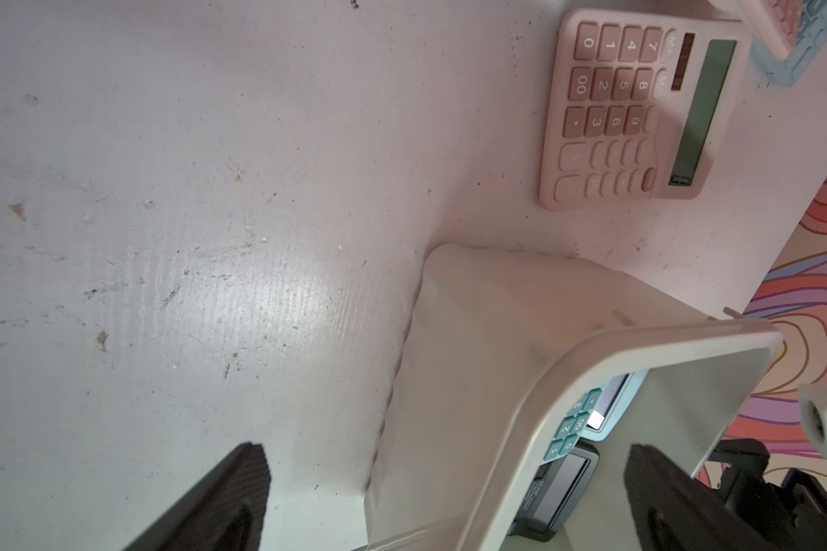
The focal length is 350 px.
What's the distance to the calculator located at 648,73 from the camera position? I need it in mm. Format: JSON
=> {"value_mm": 236}
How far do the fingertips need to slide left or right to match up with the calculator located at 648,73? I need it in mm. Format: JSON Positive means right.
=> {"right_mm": 122}
